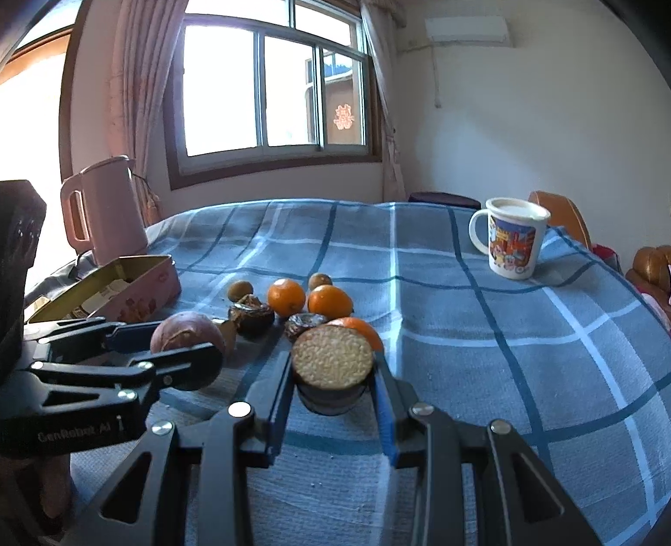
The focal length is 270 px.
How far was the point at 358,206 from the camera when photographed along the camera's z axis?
0.460 meters

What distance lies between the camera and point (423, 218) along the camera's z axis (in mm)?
420

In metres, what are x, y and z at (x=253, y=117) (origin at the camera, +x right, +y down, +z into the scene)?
(-0.500, -0.979, 1.399)

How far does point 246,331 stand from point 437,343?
0.533ft

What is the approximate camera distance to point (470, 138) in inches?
77.33

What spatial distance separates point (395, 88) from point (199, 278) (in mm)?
2583

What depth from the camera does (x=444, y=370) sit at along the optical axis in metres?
0.176

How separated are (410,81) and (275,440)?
2910 millimetres

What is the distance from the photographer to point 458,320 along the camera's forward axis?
0.763ft

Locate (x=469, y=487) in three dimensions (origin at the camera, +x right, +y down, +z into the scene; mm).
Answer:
(74, 112, 93)

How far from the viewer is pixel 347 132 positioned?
2.120 meters

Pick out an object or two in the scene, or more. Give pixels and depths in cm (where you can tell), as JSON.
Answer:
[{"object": "purple fruit", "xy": [185, 337], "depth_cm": 12.5}, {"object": "pink kettle", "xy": [103, 207]}]

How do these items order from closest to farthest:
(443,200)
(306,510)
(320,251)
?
(306,510) → (320,251) → (443,200)

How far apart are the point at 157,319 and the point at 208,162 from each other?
4.181 ft

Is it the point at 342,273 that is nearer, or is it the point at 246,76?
the point at 342,273

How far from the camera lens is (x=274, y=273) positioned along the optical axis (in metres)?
0.335

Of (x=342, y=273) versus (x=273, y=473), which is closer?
(x=273, y=473)

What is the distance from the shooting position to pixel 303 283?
31.3 cm
